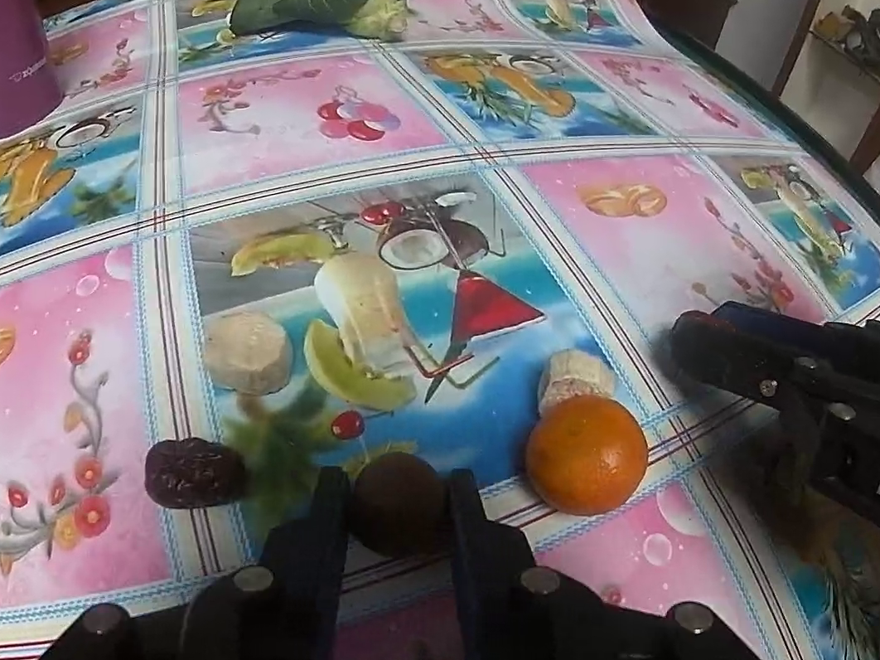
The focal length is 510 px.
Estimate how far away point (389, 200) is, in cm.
19.9
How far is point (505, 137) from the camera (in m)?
0.237
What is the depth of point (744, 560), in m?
0.121
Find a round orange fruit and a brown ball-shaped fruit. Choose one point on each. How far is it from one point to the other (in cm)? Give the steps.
Round orange fruit: pixel (588, 447), depth: about 11.5 cm
Brown ball-shaped fruit: pixel (394, 510), depth: about 11.3 cm
Difference in the image plane: about 4.8 cm
Depth difference = 11.5 - 11.3 = 0.2 cm
Straight-line distance = sqrt(difference in the image plane^2 + depth difference^2) = sqrt(4.8^2 + 0.2^2) = 4.8 cm
